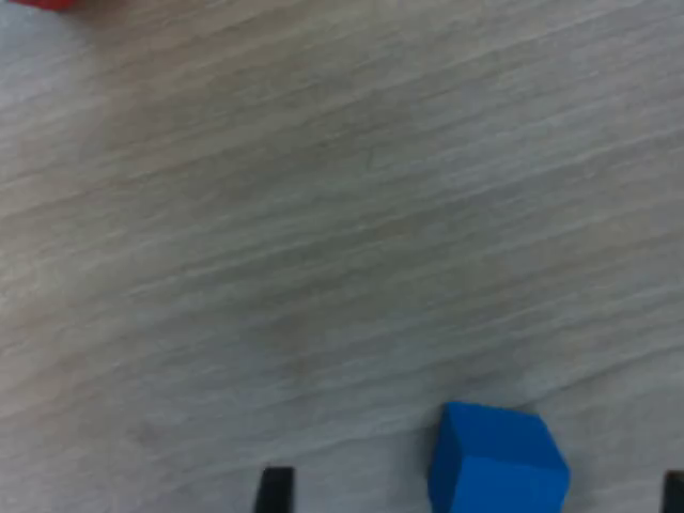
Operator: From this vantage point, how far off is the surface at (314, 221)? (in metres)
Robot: About 0.159 m from the camera.
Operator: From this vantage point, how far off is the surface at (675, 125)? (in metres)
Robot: About 0.152 m from the camera.
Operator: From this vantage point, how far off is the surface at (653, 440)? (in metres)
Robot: About 0.173 m from the camera.
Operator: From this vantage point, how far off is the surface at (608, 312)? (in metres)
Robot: About 0.164 m from the camera.
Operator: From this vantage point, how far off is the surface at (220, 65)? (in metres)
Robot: About 0.150 m from the camera.
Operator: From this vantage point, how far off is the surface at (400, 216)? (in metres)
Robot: About 0.158 m from the camera.
